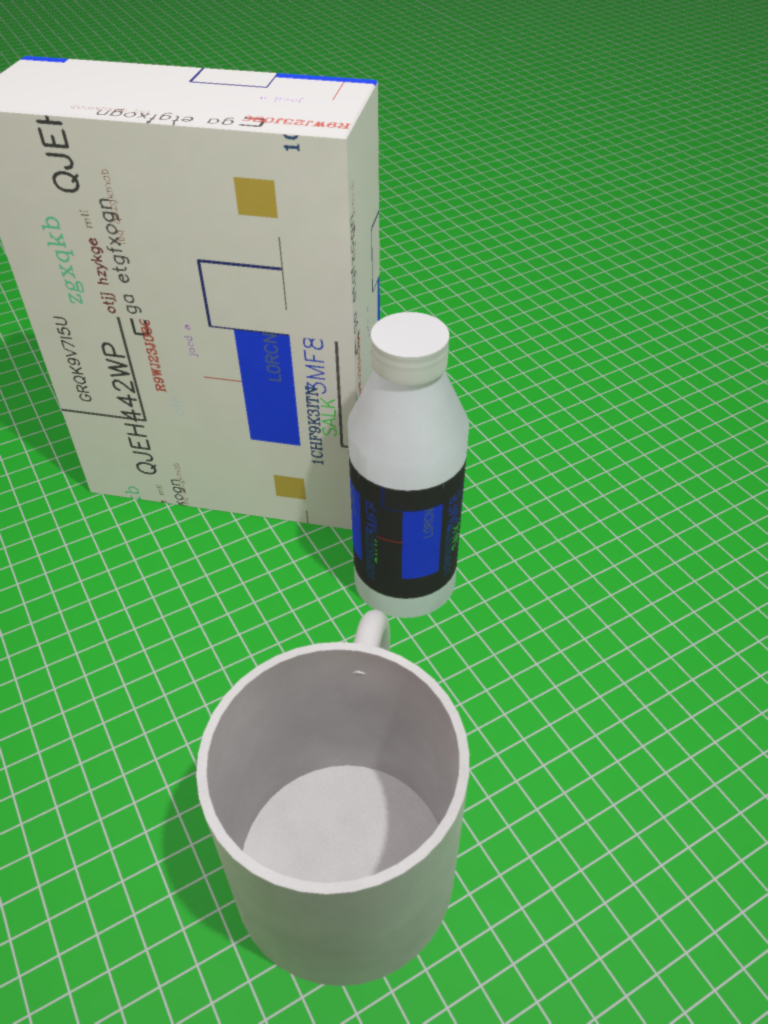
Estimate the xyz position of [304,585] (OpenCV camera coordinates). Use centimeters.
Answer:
(-4.0, 3.7, 42.9)

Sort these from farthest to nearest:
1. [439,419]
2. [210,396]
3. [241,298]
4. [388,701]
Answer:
[210,396]
[241,298]
[439,419]
[388,701]

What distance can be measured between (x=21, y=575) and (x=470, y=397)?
0.279 m

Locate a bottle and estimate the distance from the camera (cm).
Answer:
[407, 469], 34.3 cm

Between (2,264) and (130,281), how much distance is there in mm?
345

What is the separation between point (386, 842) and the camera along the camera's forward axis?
0.334 m

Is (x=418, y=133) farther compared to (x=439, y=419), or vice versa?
(x=418, y=133)

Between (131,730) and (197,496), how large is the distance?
0.136 meters

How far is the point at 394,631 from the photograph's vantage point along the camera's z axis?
16.10 inches

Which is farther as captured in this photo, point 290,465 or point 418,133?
point 418,133

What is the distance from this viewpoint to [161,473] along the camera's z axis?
45.2 cm

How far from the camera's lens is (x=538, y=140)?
79.9 cm

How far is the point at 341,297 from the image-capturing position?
35.2 cm

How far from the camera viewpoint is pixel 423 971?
305 millimetres

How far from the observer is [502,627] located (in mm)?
410

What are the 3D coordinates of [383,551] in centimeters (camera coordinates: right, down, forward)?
(0.0, 1.8, 38.3)

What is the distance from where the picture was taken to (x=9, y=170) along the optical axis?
0.341 metres

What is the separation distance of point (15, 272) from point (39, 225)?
0.101 ft
